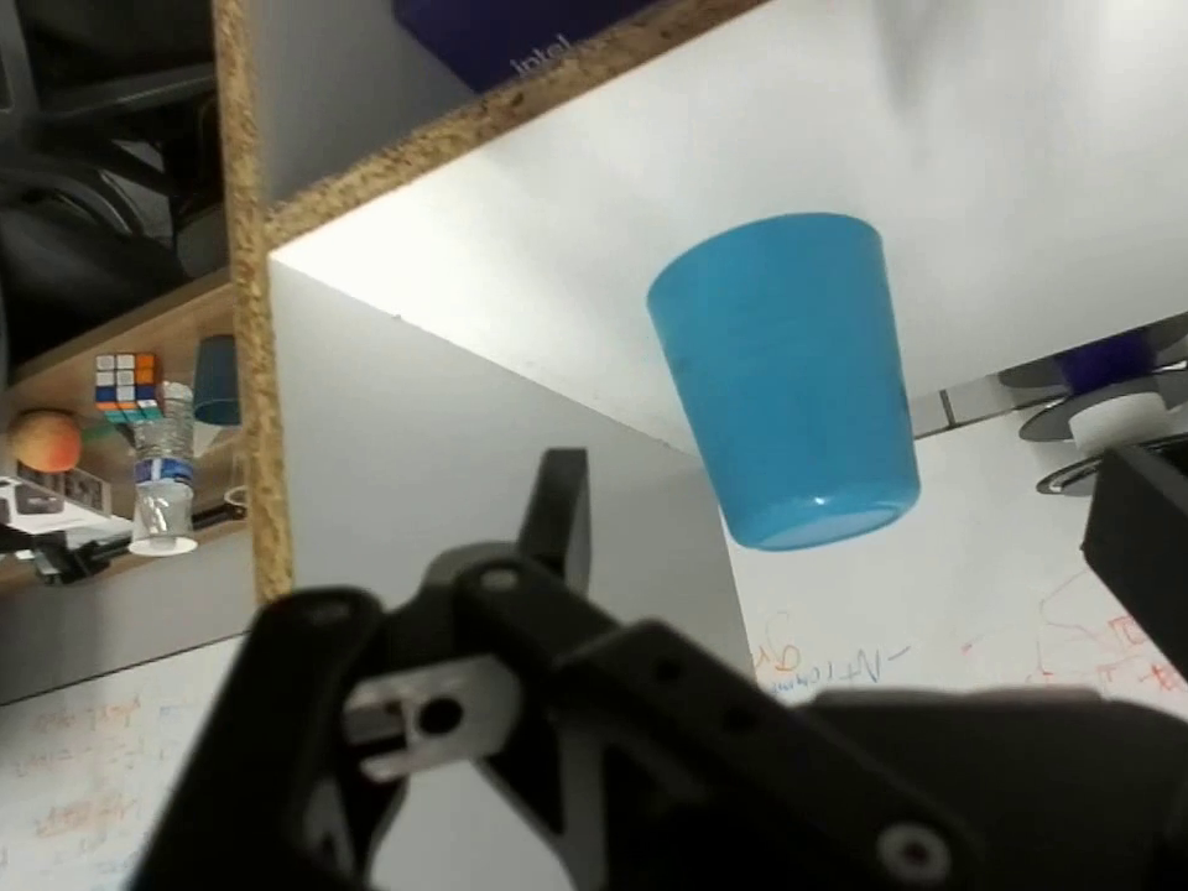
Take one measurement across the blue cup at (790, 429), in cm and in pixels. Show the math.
Actual size: about 10.2 cm
Endpoints: (755, 222), (811, 548)
Size in pixels = sqrt((811 - 755)^2 + (548 - 222)^2) = 331 px
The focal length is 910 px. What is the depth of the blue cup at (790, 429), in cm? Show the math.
Distance = focal length * actual size / size in pixels = 910 * 10.2 / 331 = 28.0 cm
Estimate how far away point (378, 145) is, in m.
0.297
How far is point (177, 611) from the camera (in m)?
1.730
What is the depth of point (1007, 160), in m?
0.272
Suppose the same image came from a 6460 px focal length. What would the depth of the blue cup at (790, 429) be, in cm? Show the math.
Distance = focal length * actual size / size in pixels = 6460 * 10.2 / 331 = 199.1 cm
